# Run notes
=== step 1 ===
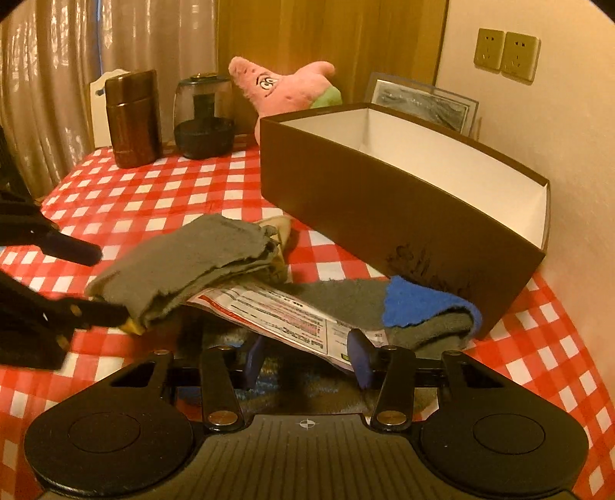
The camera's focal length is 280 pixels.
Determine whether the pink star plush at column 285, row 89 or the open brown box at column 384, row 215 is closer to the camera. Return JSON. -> {"answer": "open brown box"}
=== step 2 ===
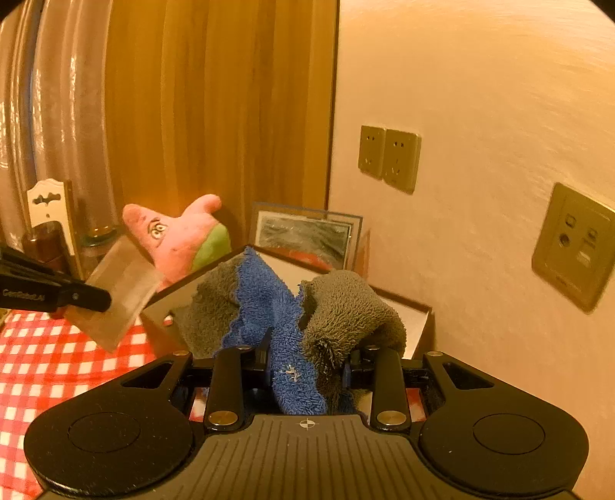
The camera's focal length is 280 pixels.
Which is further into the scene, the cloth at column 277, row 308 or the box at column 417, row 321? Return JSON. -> {"answer": "box"}
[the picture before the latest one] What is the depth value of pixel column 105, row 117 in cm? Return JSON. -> {"answer_cm": 99.4}
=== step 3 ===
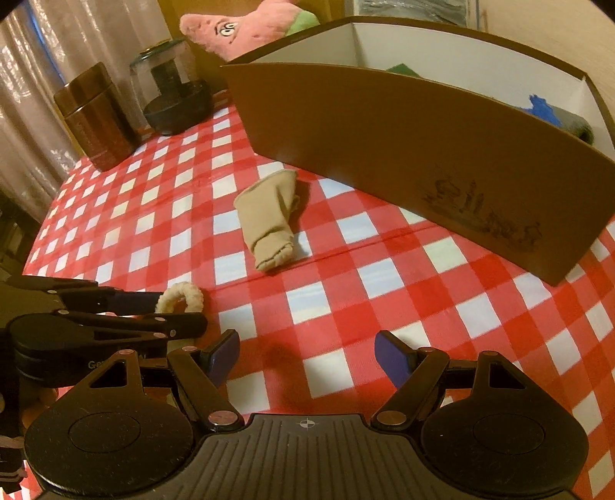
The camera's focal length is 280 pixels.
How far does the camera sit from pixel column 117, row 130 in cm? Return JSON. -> {"answer_cm": 37.7}
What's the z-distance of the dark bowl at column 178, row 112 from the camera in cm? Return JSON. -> {"answer_cm": 37.6}
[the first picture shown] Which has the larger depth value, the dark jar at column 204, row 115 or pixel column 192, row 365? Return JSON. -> {"answer": "dark jar at column 204, row 115"}
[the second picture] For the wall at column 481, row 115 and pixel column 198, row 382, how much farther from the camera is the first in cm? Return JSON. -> {"answer_cm": 15.5}
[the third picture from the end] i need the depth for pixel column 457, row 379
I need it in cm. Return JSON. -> {"answer_cm": 7.0}
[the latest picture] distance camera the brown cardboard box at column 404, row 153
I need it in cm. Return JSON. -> {"answer_cm": 18.0}
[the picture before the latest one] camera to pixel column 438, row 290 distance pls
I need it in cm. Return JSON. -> {"answer_cm": 35.7}
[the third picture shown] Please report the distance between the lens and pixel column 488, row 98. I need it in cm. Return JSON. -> {"answer_cm": 10.7}
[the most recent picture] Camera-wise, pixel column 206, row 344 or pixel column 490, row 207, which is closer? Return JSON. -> {"answer": "pixel column 490, row 207"}
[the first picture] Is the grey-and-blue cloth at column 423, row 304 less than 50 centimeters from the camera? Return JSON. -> {"answer": true}
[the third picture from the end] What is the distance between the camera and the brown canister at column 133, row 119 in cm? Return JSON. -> {"answer_cm": 41.1}
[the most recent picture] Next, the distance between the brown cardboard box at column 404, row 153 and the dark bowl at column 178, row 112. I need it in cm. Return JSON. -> {"answer_cm": 37.3}
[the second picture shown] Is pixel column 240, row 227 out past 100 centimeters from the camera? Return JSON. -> {"answer": false}
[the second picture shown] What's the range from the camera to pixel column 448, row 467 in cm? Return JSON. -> {"answer_cm": 3.9}
